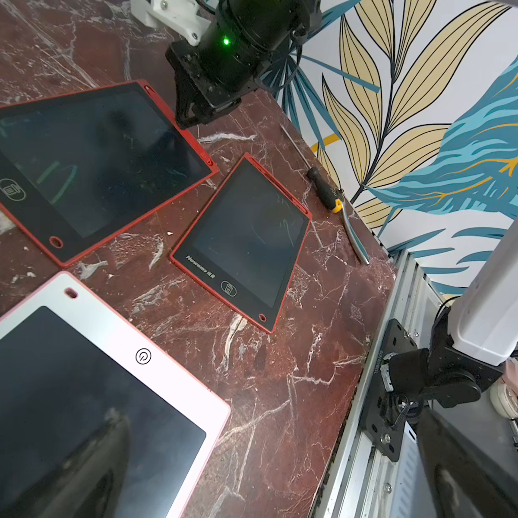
required lateral move for the writing tablet @ (80, 160): left
the writing tablet @ (80, 160) offset from fingertips along pointing direction: 23 cm
the writing tablet @ (80, 160) up/down from approach axis (gripper frame): up by 4 cm
